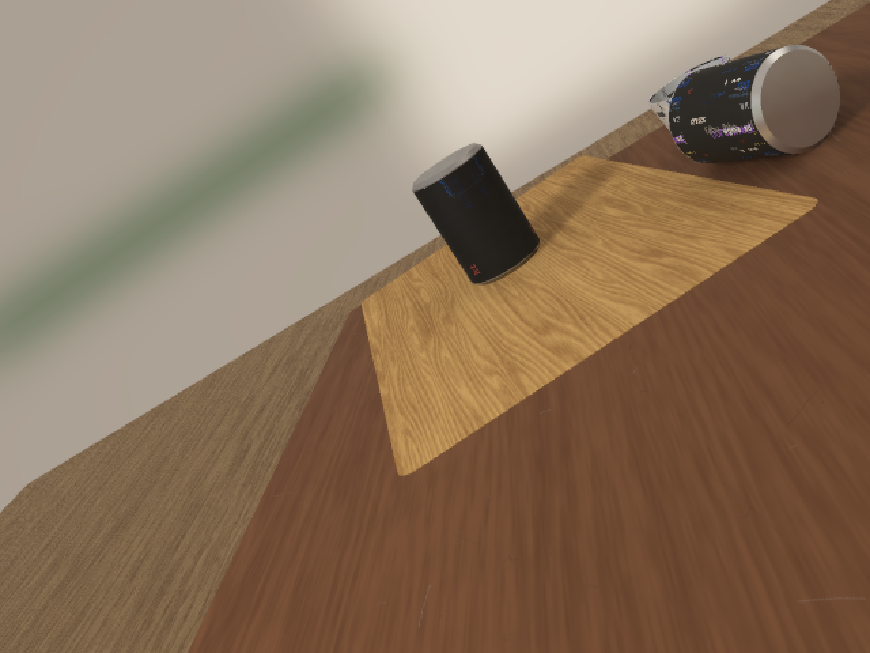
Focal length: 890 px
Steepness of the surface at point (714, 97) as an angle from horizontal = 46 deg
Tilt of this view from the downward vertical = 75 deg
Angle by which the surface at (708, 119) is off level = 70 deg
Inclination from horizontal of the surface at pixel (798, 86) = 90 deg
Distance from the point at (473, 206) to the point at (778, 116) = 10.3 inches
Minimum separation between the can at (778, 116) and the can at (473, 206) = 6.0 inches
